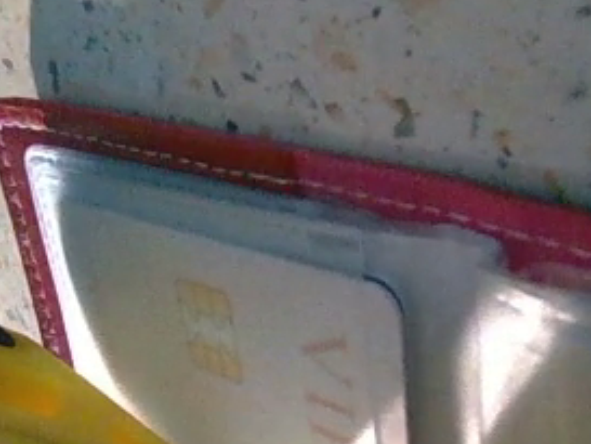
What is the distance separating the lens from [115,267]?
0.358 feet

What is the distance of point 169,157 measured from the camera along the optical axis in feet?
0.33

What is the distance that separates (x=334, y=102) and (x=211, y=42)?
0.057 ft

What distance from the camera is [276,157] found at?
0.09 m

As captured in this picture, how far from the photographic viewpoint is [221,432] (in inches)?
4.02

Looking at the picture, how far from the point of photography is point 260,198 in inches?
3.48

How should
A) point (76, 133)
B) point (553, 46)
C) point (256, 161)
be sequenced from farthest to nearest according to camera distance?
point (76, 133) > point (256, 161) > point (553, 46)

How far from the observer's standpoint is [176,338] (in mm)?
104

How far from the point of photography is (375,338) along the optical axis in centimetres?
7.8

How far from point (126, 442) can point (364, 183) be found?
4.8 cm

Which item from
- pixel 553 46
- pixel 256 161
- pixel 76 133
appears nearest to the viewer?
pixel 553 46

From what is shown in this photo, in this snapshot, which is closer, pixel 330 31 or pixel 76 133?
pixel 330 31

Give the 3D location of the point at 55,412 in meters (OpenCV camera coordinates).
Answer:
(-0.029, 0.023, 0.104)

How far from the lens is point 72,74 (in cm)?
11.4

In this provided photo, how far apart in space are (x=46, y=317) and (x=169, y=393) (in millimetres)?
32

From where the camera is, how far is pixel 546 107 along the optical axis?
6.5 cm

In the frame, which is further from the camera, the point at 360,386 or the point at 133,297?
the point at 133,297

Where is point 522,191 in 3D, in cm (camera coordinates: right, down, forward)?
(1.8, -0.2, 6.9)

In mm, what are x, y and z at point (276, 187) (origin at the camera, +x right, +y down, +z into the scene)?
(-2, -3, 88)

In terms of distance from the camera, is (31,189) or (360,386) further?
(31,189)

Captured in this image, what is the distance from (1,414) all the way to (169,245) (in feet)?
0.09

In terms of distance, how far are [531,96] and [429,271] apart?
1.7 centimetres
